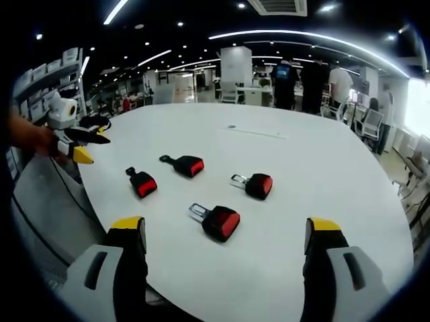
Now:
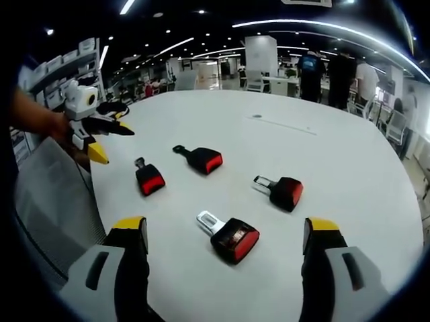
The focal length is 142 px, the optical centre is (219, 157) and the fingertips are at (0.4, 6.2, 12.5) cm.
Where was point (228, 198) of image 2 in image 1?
[211, 193]
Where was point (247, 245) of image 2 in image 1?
[232, 225]
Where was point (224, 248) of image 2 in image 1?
[214, 228]
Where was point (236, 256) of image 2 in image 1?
[224, 234]
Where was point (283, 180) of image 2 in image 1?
[255, 176]
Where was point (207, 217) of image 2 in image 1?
[197, 207]
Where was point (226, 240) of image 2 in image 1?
[214, 221]
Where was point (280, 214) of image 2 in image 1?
[255, 202]
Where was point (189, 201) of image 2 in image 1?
[179, 199]
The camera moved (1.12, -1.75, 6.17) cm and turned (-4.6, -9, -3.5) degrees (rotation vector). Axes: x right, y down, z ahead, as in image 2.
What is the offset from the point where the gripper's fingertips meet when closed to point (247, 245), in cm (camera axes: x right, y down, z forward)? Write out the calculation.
Same point in image 1: (232, 225)
Lens distortion: too large to triangulate
Depth by eye ≈ 15.0 cm
Right of the camera ≈ 3.5 cm
Down from the camera ≈ 11.1 cm
Offset = (right, down, depth) - fingertips = (3.5, 11.1, 15.0) - (0.4, 6.2, 12.5) = (3.1, 4.9, 2.5) cm
Is that point where the fingertips would close? no
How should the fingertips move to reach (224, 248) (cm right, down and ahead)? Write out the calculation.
Same point in image 1: (214, 228)
Lens distortion: too large to triangulate
Depth by eye ≈ 14.8 cm
Right of the camera ≈ 0.6 cm
Down from the camera ≈ 11.2 cm
Offset = (right, down, depth) - fingertips = (0.6, 11.2, 14.8) - (0.4, 6.2, 12.5) = (0.2, 5.0, 2.3) cm
Is that point where the fingertips would close? no
